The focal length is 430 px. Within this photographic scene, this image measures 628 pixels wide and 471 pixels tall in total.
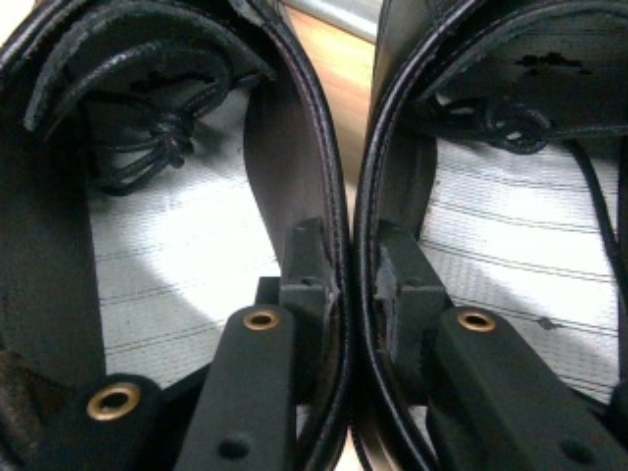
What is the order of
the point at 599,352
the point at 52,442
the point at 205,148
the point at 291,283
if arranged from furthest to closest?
1. the point at 205,148
2. the point at 599,352
3. the point at 291,283
4. the point at 52,442

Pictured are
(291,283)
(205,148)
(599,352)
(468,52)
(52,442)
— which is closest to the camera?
(52,442)

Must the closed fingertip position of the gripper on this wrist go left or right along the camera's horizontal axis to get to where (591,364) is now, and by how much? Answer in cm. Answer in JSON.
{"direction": "right", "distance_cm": 10.3}

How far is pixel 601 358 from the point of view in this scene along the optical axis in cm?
16.9

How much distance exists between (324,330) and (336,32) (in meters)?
0.235

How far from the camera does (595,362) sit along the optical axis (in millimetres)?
169

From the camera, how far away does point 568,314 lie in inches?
6.94

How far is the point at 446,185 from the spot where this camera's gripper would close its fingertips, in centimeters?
11.0

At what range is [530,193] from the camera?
197 mm

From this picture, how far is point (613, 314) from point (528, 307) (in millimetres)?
32

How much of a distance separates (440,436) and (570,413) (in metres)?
0.020

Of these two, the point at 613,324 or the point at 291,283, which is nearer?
the point at 291,283

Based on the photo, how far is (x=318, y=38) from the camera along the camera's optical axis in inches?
10.49

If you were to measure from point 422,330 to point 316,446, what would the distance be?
0.092 feet

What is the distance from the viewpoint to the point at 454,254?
0.623 ft

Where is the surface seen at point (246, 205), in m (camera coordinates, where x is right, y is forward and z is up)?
(-0.035, 0.221, 0.016)

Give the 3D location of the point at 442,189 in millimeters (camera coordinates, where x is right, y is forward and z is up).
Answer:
(60, 202, 22)

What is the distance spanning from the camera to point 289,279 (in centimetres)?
8.2

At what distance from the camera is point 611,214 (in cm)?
18.7

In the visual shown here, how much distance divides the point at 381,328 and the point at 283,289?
0.073 feet

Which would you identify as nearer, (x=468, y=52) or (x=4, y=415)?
(x=4, y=415)

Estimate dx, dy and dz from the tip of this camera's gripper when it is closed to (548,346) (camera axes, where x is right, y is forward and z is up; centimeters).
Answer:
(8.8, 6.0, -3.8)

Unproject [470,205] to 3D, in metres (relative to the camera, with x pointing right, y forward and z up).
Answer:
(0.071, 0.198, 0.014)

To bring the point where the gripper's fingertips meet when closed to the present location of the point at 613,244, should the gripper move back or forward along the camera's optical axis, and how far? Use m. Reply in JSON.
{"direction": "forward", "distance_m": 0.068}

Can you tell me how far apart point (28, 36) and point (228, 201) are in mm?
120

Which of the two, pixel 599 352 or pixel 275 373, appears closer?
pixel 275 373

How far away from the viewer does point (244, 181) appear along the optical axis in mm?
224
